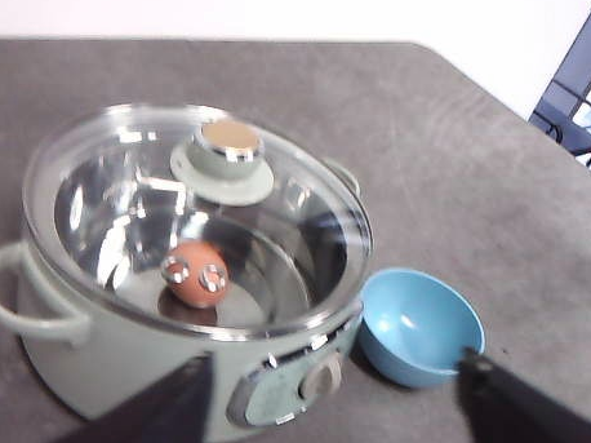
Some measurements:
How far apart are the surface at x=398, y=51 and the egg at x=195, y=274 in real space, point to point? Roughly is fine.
About 84cm
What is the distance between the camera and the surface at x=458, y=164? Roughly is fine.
About 86cm
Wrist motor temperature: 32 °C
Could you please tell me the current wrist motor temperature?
32 °C
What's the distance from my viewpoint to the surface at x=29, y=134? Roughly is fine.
About 64cm
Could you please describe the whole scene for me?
A pale grey-green pot with a clear lid sits on a dark grey surface, and a rounded orange-brown object can be seen inside it. A light blue bowl rests beside the pot. Blurry dark gripper fingers show at the bottom edge, and the background is white with some bluish items at the right.
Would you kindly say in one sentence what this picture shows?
The picture shows a lidded pot holding a rounded orange-brown object, next to a blue bowl on a dark grey surface.
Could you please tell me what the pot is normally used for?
Cooking food
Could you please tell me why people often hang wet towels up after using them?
Hanging them up lets air reach the fabric so they dry faster and don't start to smell musty.
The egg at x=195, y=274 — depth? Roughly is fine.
About 44cm
